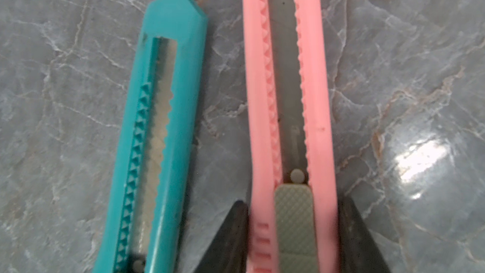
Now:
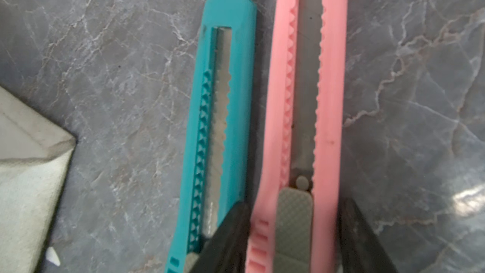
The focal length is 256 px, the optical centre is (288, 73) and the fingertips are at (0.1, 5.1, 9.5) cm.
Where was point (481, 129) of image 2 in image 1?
[353, 93]
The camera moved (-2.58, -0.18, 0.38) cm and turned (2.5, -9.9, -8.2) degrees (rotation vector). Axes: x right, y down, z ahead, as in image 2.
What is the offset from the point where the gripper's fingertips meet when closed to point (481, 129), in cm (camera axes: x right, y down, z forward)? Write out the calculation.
Match in image 1: (353, 93)
Lens distortion: small
With the camera's turn undone = (353, 93) rotated by (-2.5, 9.9, 8.2) degrees = (398, 119)
Shift in x = 398 - 481 = -83 px
Pixels from centre = 398 - 288 = 110 px
Depth = (focal length · move right - pixels from centre · move ahead) / shift = (256 · (-2.58) - 110 · 0.38) / (-83) = (-660.48 - 41.8) / (-83) = -702.28 / (-83) = 8.5 cm
Right of the camera ≈ 6.4 cm
Down from the camera ≈ 1.7 cm
Offset = (right, down, depth) - fingertips = (6.4, 1.7, 8.5) - (0.1, 5.1, 9.5) = (6.3, -3.4, -1.0) cm
Between the fingers? no
